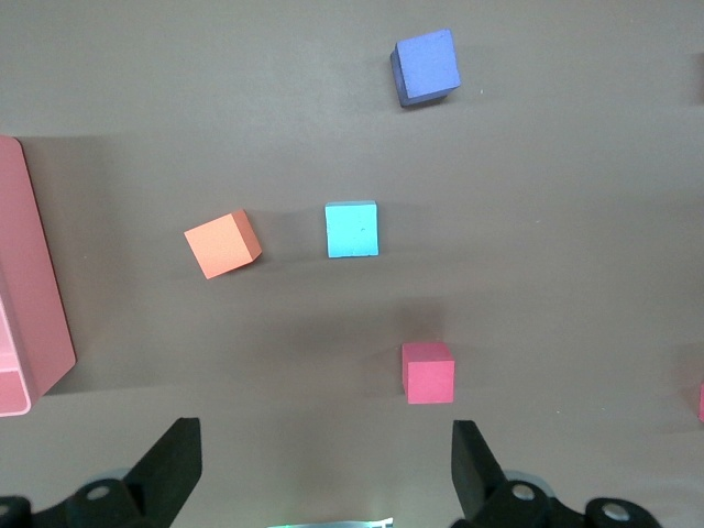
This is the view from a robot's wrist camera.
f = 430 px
Looking at the picture, what's the actual width of the orange cube? Tell me briefly.
Answer: I'd estimate 0.072 m.
Please report the distance between the lens and the orange cube. Tell me briefly.
Answer: Roughly 0.488 m from the viewpoint.
